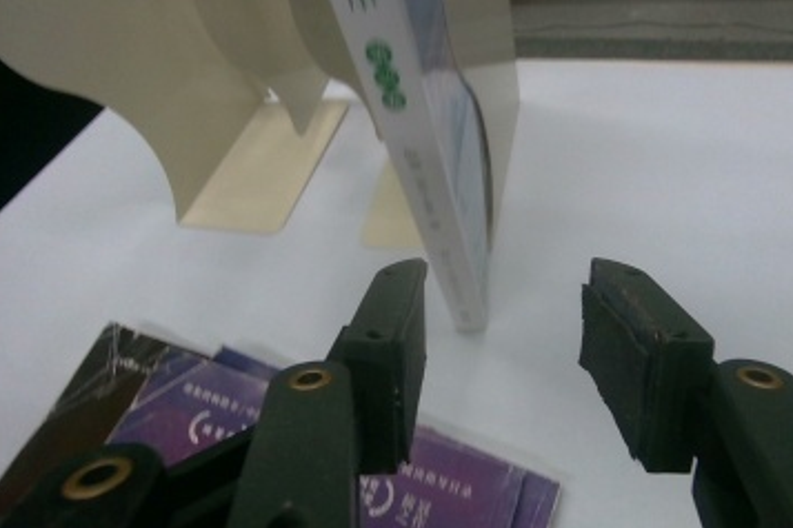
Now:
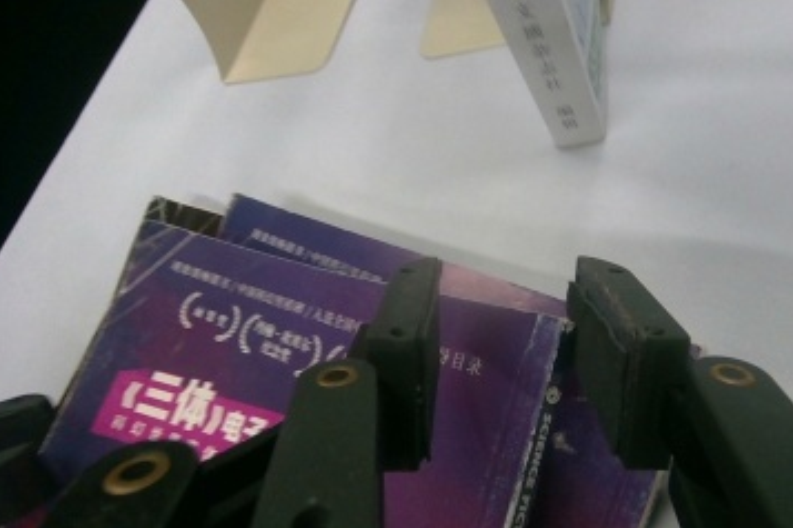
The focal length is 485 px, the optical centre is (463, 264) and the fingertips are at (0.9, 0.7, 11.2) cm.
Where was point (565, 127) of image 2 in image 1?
[462, 321]
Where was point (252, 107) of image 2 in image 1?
[206, 253]
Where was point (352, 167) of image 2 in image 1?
[302, 322]
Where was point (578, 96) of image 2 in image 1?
[473, 306]
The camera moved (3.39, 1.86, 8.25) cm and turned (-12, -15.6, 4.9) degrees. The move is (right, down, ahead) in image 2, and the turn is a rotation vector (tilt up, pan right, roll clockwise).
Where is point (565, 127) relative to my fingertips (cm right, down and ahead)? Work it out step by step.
Same point in image 1: (462, 321)
Lens distortion: small
Without the rotation = (462, 321) rotated by (12, 15.6, -4.9) degrees = (598, 213)
Shift in y = 213 - 127 = 86 px
Pixels from centre = 213 - 264 = -51 px
Depth = (focal length · move down - pixels from centre · move ahead) / shift = (485 · 1.86 - (-51) · 8.25) / 86 = (902.1 - (-420.75)) / 86 = 1322.85 / 86 = 15.4 cm
Right of the camera = (x - centre x) · depth / focal length = (565 - 463) · 15.4 / 485 = 3.2 cm
Down from the camera = (y - centre y) · depth / focal length = (127 - 264) · 15.4 / 485 = -4.4 cm
From the fingertips = (right, down, depth) - fingertips = (3.2, -4.4, 15.4) - (0.9, 0.7, 11.2) = (2.3, -5.1, 4.2) cm
Would closing now pinch that exact spot? no
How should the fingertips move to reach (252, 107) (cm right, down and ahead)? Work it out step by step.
Same point in image 1: (206, 253)
Lens distortion: small
Without the rotation = (206, 253) rotated by (12, 15.6, -4.9) degrees = (350, 170)
Shift in x = 350 - 252 = 98 px
Pixels from centre = 350 - 463 = -113 px
Depth = (focal length · move right - pixels from centre · move ahead) / shift = (485 · 3.39 - (-113) · 8.25) / 98 = (1644.15 - (-932.25)) / 98 = 2576.4 / 98 = 26.3 cm
Right of the camera ≈ -11.5 cm
Down from the camera ≈ -8.6 cm
From the fingertips = (right, down, depth) - fingertips = (-11.5, -8.6, 26.3) - (0.9, 0.7, 11.2) = (-12.4, -9.3, 15.1) cm
Would closing now pinch that exact spot? no
